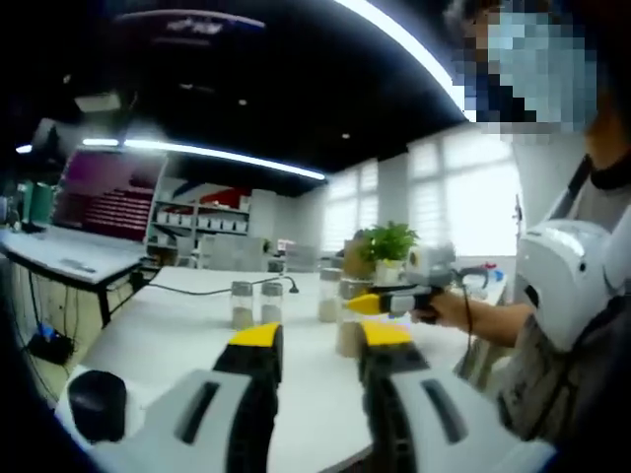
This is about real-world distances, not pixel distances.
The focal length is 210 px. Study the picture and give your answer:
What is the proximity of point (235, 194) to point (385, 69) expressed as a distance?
4.721 m

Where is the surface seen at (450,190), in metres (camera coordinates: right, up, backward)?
(1.764, 0.585, -2.336)

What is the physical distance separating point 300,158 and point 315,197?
4.772 feet

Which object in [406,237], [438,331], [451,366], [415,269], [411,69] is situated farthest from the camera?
[411,69]

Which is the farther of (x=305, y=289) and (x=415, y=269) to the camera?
(x=305, y=289)

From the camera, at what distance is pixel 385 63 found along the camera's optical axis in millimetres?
1607

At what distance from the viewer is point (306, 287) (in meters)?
0.888

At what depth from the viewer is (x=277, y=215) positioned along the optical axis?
567.4cm

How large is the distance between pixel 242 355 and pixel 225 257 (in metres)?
1.779

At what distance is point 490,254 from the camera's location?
1.798m

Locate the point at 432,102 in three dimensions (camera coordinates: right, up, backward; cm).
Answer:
(153.3, 178.5, -206.5)

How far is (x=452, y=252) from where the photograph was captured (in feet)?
0.900

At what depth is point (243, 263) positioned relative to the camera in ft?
5.572

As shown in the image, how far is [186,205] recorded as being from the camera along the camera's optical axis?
4.468 metres

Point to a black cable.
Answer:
(197,292)

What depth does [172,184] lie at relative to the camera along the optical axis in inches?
172.11

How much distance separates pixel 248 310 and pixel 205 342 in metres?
0.117

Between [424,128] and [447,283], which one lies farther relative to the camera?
[424,128]

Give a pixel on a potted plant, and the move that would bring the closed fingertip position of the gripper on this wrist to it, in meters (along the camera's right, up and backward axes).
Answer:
(387, 244), offset (0.399, -0.014, -1.026)
